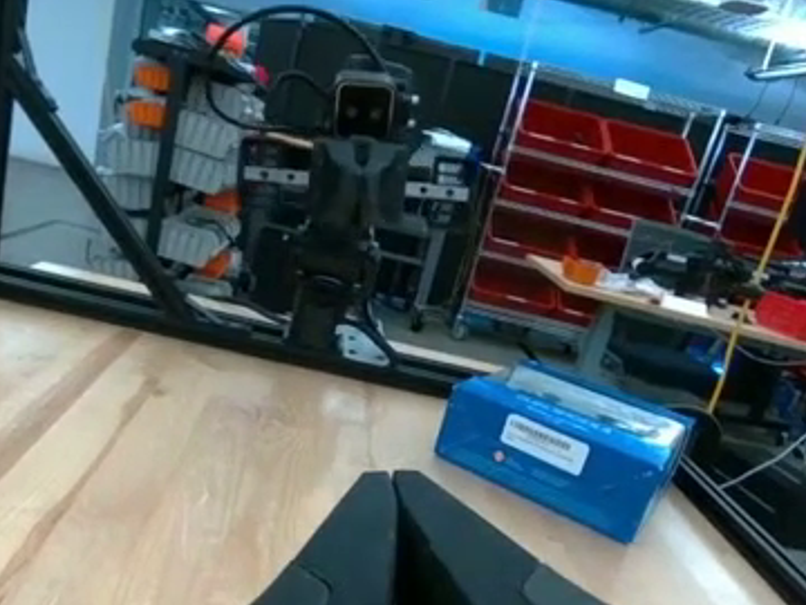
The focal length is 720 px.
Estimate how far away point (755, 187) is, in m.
3.67
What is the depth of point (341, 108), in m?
0.55
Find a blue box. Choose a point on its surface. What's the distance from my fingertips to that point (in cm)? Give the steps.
Where the fingertips would meet: pixel (380, 498), depth ≈ 10.9 cm
Blue box: pixel (565, 440), depth ≈ 54.0 cm
Forward = object depth − fingertip depth = 54.0 − 10.9 = 43.1 cm
Right of the fingertips ≈ 18.0 cm
Down from the fingertips ≈ 3.0 cm
Total distance = √(forward² + right² + down²) = √(43.1² + 18.0² + 3.0²) = 46.8 cm
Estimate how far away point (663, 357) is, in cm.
295.6
